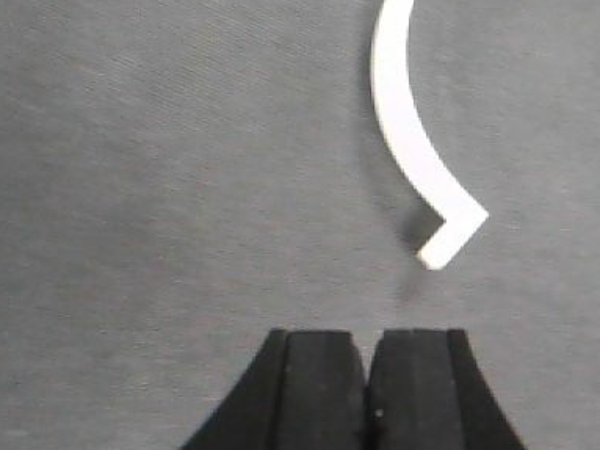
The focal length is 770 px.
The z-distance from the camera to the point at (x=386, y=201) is 28.1 cm.
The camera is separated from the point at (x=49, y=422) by 26.9 cm.
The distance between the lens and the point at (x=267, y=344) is 10.6 cm.
